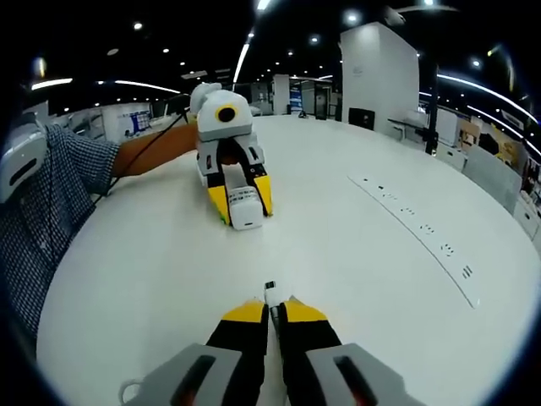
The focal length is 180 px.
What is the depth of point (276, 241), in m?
0.19
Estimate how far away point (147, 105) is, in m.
5.07
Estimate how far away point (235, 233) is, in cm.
20.2
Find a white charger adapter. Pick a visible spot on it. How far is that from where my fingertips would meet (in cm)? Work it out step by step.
Where the fingertips would meet: at (287, 285), depth: about 12.8 cm
White charger adapter: at (245, 203), depth: about 19.1 cm
Ahead = object depth - fingertip depth = 19.1 - 12.8 = 6.3 cm
Right of the fingertips: about -4.1 cm
Down from the fingertips: about -6.6 cm
Straight-line distance = sqrt(ahead^2 + right^2 + down^2) = sqrt(6.3^2 + (-4.1)^2 + (-6.6)^2) = 10.0 cm
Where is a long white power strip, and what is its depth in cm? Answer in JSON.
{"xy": [408, 211], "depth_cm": 22.0}
